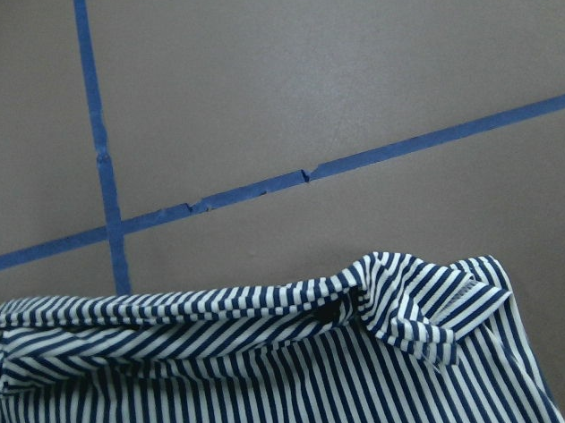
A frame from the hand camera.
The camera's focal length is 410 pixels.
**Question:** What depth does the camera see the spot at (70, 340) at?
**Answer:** 22.4 cm

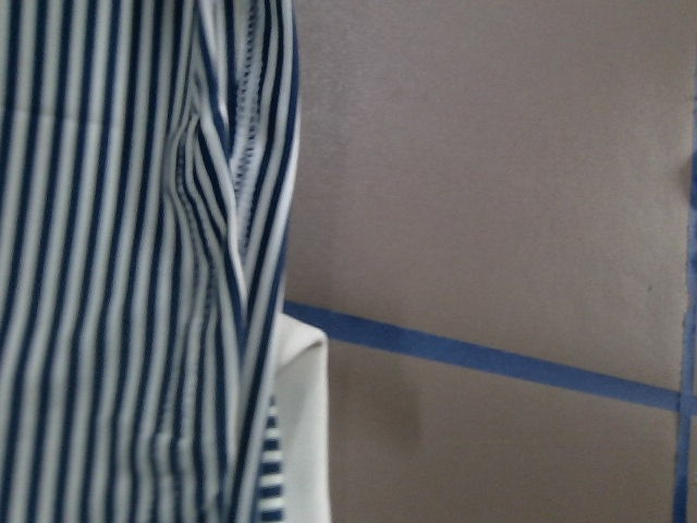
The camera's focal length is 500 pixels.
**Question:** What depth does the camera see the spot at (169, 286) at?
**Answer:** 14.2 cm

